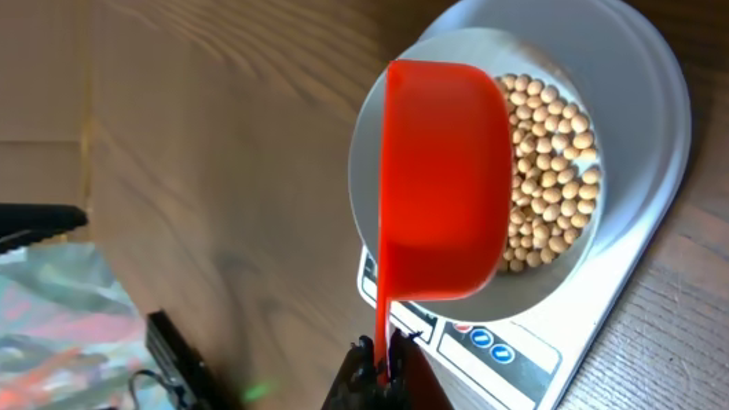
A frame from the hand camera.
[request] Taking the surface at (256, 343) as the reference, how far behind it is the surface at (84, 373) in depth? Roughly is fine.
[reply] 555 mm
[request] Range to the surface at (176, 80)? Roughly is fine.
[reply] 536 mm
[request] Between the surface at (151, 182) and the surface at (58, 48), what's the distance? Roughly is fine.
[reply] 318 mm
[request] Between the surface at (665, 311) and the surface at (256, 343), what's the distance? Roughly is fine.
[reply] 381 mm
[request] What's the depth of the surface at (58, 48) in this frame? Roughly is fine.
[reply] 731 mm
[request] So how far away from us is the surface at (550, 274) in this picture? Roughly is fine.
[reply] 183 mm
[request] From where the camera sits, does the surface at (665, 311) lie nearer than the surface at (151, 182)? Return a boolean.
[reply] true
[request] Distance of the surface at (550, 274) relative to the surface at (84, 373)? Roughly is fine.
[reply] 1170 mm
